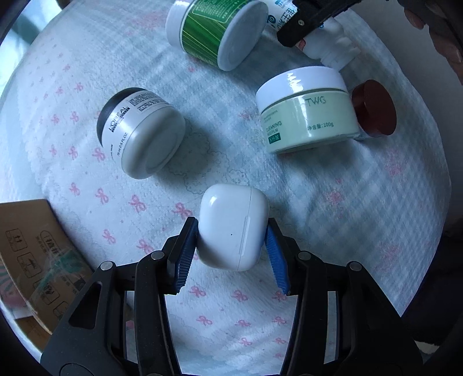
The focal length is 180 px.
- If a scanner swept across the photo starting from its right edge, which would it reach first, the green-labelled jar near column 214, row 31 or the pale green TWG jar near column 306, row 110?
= the pale green TWG jar
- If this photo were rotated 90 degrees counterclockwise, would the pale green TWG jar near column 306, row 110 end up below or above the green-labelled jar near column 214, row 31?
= above
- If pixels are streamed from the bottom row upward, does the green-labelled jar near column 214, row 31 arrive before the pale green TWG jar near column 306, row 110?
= no
